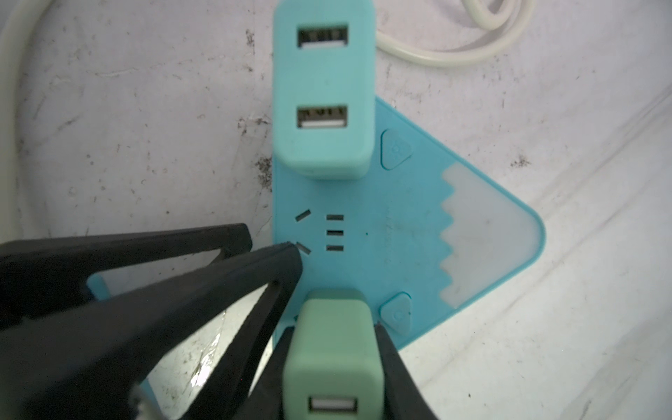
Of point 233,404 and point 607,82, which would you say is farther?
point 607,82

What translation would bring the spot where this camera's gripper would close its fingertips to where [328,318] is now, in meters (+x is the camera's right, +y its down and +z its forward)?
(0.000, -0.014, -0.014)

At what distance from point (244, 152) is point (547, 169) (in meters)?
0.190

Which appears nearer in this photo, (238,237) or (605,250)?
(238,237)

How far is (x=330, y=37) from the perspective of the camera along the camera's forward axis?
6.2cm

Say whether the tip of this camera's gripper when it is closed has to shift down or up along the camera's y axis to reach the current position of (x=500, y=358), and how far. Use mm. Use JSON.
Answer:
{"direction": "down", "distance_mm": 44}

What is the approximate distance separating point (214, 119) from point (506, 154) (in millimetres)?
176

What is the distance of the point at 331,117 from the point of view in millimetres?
63

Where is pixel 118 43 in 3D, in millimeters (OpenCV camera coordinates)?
(-111, -78, 123)

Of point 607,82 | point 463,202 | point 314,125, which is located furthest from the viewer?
point 607,82

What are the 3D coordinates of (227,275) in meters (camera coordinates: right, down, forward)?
(-0.030, 0.020, 0.069)

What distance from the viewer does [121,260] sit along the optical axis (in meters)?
0.085

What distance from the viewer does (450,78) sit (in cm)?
14.3

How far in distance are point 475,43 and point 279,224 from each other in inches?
6.06

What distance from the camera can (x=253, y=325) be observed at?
86mm

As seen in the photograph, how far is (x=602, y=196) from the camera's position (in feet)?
0.519

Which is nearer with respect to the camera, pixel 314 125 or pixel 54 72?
pixel 314 125

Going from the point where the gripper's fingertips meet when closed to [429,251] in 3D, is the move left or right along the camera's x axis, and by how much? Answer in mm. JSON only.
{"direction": "right", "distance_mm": 43}

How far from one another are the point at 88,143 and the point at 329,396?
160 mm

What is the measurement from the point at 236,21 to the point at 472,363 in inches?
9.34

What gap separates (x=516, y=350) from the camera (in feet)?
0.507

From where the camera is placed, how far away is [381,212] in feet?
0.333

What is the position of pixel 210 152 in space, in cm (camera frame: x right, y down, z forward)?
(-6.7, -2.6, 13.0)

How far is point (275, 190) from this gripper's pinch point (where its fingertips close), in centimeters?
6.1

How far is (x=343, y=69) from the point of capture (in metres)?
0.061

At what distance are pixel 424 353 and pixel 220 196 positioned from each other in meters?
0.151

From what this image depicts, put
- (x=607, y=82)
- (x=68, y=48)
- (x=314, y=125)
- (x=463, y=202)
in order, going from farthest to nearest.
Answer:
(x=607, y=82) > (x=68, y=48) > (x=463, y=202) > (x=314, y=125)
